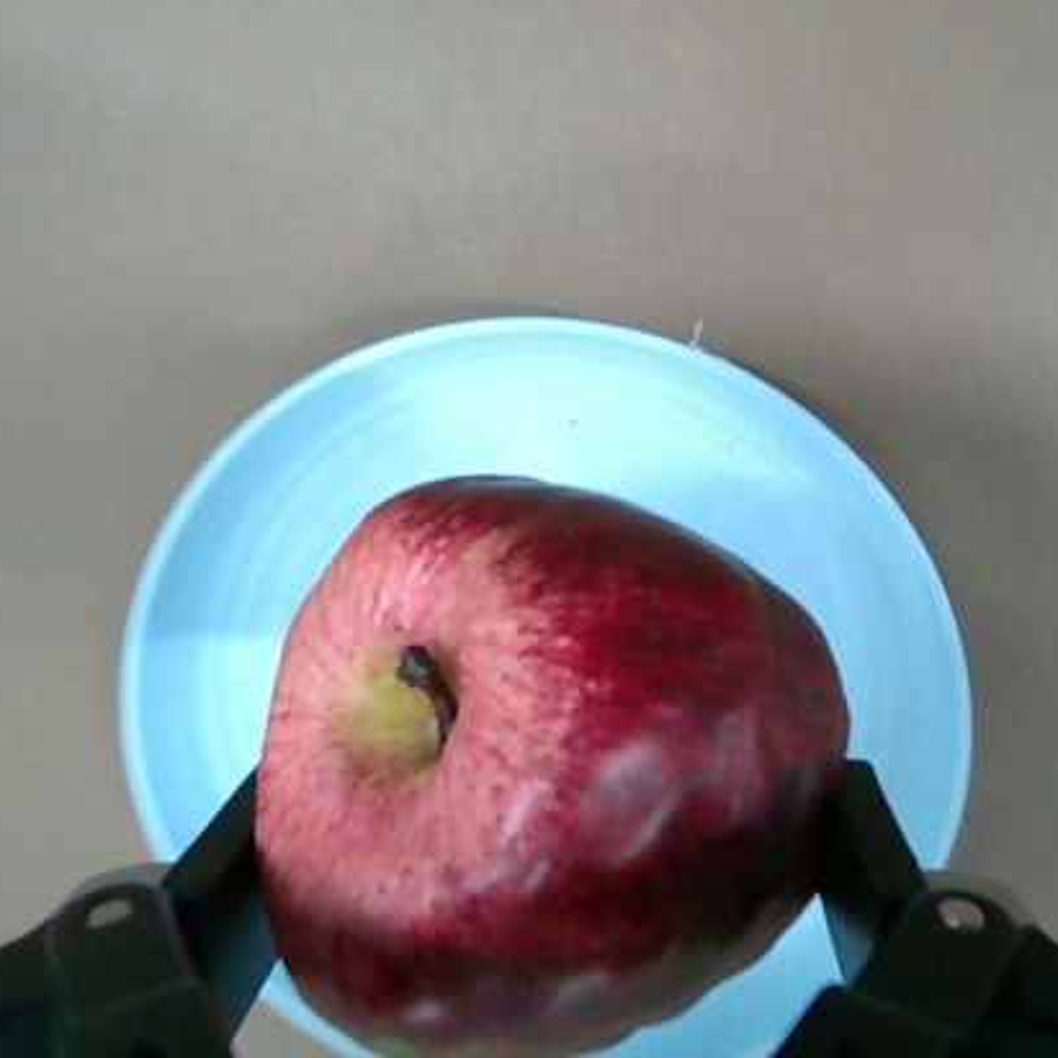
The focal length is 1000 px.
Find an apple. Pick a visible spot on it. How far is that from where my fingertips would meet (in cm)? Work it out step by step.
Where the fingertips would meet: at (565, 828), depth ≈ 16.4 cm
Apple: at (559, 729), depth ≈ 10.9 cm
Ahead = object depth - fingertip depth = 10.9 - 16.4 = -5.5 cm
Right of the fingertips ≈ 0.3 cm
Down from the fingertips ≈ -3.2 cm
Straight-line distance = √(ahead² + right² + down²) = √((-5.5)² + 0.3² + (-3.2)²) = 6.4 cm
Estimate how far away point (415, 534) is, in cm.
12.9
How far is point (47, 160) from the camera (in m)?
0.239
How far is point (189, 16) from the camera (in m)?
0.232
